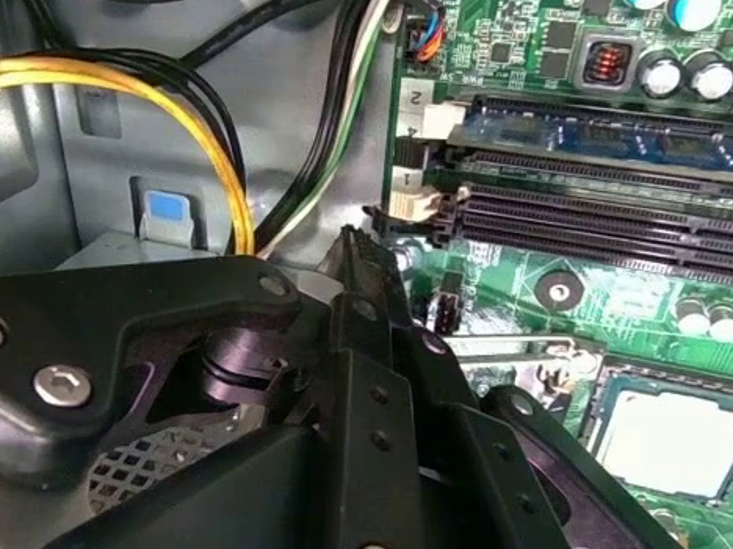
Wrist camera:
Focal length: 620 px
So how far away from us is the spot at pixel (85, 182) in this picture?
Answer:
201 millimeters
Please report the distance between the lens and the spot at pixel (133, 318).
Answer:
85 millimeters
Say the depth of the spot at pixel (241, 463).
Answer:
76 millimeters
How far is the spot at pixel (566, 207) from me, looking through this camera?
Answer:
152 millimeters
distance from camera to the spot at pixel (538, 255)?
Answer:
165 millimeters
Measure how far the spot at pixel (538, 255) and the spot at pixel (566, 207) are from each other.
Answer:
18 millimeters
